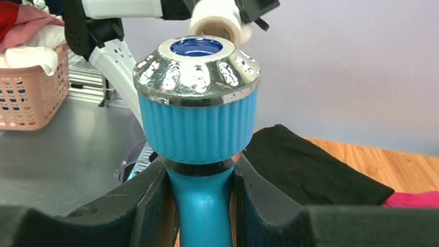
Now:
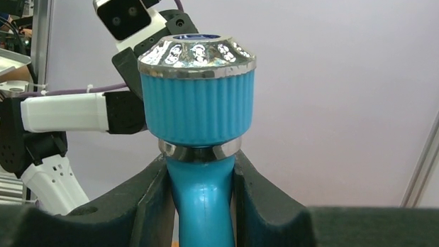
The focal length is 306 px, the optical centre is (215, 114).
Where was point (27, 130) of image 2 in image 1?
[88, 17]
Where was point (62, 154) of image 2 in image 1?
[120, 38]
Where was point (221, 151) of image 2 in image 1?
moved
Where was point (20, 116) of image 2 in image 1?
[81, 2]
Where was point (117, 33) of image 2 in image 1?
moved
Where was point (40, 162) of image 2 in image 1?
[102, 45]
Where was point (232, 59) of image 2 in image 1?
moved
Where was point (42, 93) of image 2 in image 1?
out of view
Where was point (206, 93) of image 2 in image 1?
moved
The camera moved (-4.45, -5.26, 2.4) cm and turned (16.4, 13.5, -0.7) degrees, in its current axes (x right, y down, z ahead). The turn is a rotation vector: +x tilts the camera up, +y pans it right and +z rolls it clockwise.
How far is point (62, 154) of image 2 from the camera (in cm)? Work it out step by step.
Same point in image 1: (120, 38)
Lens distortion: small
With the camera's turn undone = (120, 38) rotated by (-16.4, -13.5, 0.7) degrees = (38, 123)
Shift in y = 123 - 154 = -31 px
Pixels from centre = 123 - 114 = 9 px
Depth = (focal length * move down - pixels from centre * move ahead) / shift = (306 * (-5.26) - 9 * 2.4) / (-31) = (-1609.56 - 21.6) / (-31) = -1631.16 / (-31) = 52.6 cm
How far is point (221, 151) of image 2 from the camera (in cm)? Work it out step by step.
Same point in image 1: it moved, so can't triangulate
Depth: about 9.7 cm
